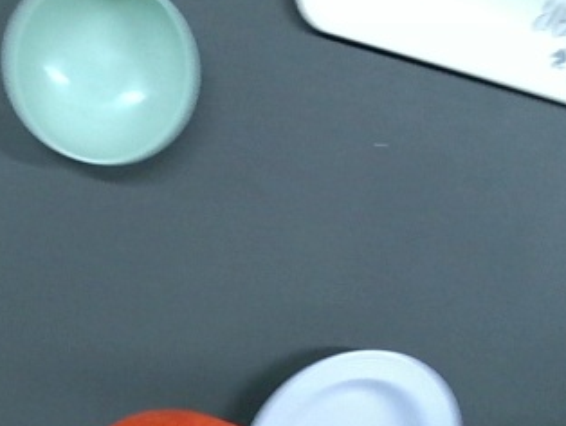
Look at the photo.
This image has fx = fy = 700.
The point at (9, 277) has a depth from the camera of 22 inches.
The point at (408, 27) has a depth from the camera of 25 inches.
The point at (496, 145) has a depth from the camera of 27 inches.
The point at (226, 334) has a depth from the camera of 25 inches.
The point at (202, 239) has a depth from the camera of 24 inches.
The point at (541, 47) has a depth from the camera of 27 inches.
